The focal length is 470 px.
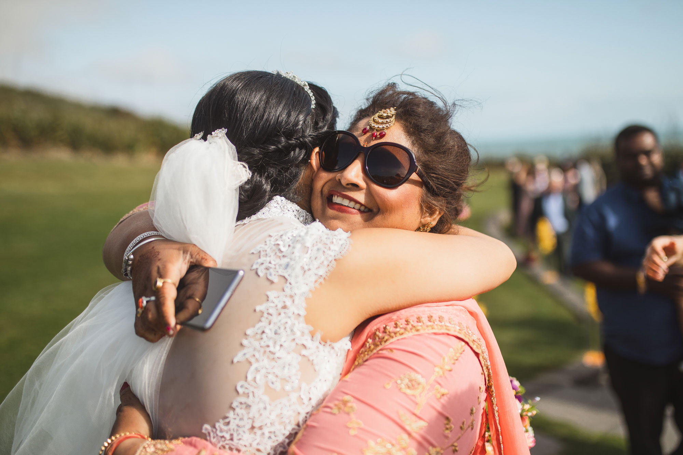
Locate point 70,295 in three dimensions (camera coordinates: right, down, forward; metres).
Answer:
(-5.06, 1.27, 8.74)

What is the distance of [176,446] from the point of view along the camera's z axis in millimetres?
1294

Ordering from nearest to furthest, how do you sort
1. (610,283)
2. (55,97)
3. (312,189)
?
(312,189), (610,283), (55,97)

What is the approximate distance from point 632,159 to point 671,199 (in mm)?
438

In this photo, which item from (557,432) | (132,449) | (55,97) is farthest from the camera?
(55,97)

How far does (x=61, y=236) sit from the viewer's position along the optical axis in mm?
12836

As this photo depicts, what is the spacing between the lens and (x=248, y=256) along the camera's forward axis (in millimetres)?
1390

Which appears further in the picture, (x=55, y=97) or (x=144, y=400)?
(x=55, y=97)

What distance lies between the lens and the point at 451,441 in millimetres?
1367

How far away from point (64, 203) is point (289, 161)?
17.2 m

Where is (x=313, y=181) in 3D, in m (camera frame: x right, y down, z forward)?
(-0.11, -0.19, 1.89)

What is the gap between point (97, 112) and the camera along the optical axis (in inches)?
1309

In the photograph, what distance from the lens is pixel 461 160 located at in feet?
6.38

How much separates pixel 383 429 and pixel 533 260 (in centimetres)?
1233

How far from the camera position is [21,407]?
70.6 inches

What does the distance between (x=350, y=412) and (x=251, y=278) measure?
1.49ft

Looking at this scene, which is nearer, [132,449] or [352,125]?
[132,449]

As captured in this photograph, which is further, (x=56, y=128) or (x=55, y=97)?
(x=55, y=97)

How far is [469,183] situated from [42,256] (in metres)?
11.6

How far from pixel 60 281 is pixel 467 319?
1004cm

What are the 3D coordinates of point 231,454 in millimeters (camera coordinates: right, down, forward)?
(-303, 621, 1284)

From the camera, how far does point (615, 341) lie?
3416 mm

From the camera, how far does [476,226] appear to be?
675 inches
